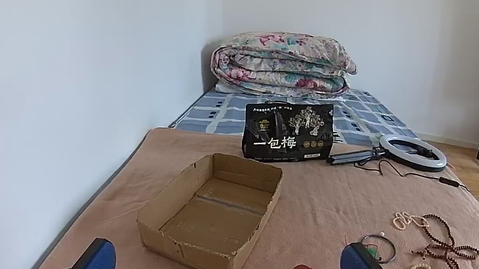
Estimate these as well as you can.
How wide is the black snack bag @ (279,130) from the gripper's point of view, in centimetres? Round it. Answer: Maybe 15cm.
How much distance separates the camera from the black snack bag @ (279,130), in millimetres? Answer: Roughly 672mm from the viewpoint.
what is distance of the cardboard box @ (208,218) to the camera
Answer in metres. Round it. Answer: Estimated at 0.49m.
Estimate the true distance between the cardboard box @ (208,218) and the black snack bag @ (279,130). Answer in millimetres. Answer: That's roughly 309mm.
